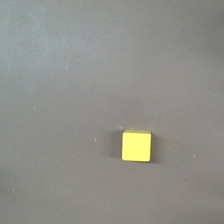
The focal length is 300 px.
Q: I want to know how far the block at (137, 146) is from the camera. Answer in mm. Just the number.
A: 521
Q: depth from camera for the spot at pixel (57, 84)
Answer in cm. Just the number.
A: 58.5
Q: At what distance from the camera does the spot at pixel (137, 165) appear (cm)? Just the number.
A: 57.2
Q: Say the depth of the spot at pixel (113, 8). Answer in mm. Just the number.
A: 564
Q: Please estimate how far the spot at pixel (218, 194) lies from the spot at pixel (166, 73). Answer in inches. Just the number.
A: 10.1
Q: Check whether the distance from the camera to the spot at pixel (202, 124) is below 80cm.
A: Yes.
